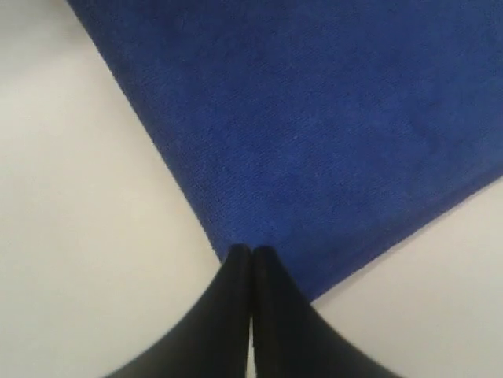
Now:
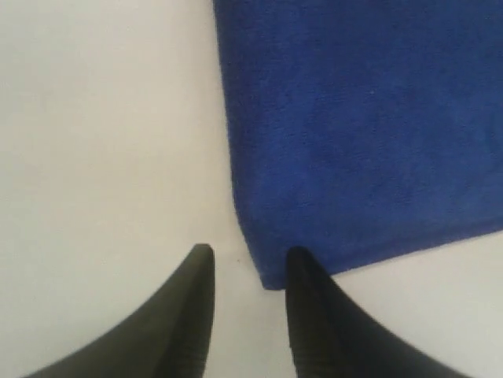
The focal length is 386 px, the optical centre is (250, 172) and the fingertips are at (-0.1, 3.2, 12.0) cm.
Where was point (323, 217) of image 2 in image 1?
[300, 248]
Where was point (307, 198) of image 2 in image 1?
[281, 237]
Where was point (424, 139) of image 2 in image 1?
[357, 153]
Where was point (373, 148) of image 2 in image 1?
[318, 178]
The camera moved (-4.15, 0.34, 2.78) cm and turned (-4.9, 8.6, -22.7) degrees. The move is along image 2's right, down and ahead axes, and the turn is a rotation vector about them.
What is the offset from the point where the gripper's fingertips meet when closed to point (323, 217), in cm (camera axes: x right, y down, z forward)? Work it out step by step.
Same point in image 1: (300, 248)
Lens distortion: small
Corrected for the turn = (300, 248) rotated by (4.9, -8.6, 22.7) degrees = (217, 217)
Shift in x = 217 - 323 = -106 px
Pixels from centre = 217 - 250 = -33 px
Depth = (focal length * move right - pixels from centre * move ahead) / shift = (386 * (-4.15) - (-33) * 2.78) / (-106) = (-1601.9 - (-91.74)) / (-106) = -1510.16 / (-106) = 14.2 cm
Right of the camera = (x - centre x) * depth / focal length = (323 - 250) * 14.2 / 386 = 2.7 cm
Down from the camera = (y - centre y) * depth / focal length = (217 - 172) * 14.2 / 386 = 1.7 cm
Offset = (right, down, depth) - fingertips = (2.7, 1.7, 14.2) - (-0.1, 3.2, 12.0) = (2.8, -1.5, 2.2) cm
Between the fingers? no
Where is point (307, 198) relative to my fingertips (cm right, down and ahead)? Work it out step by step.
Same point in image 1: (281, 237)
Lens distortion: small
Corrected for the turn = (281, 237) rotated by (4.9, -8.6, 22.7) degrees = (204, 200)
Shift in x = 204 - 307 = -103 px
Pixels from centre = 204 - 250 = -46 px
Depth = (focal length * move right - pixels from centre * move ahead) / shift = (386 * (-4.15) - (-46) * 2.78) / (-103) = (-1601.9 - (-127.88)) / (-103) = -1474.02 / (-103) = 14.3 cm
Right of the camera = (x - centre x) * depth / focal length = (307 - 250) * 14.3 / 386 = 2.1 cm
Down from the camera = (y - centre y) * depth / focal length = (198 - 172) * 14.3 / 386 = 1.0 cm
Offset = (right, down, depth) - fingertips = (2.1, 1.0, 14.3) - (-0.1, 3.2, 12.0) = (2.2, -2.2, 2.3) cm
Between the fingers? no
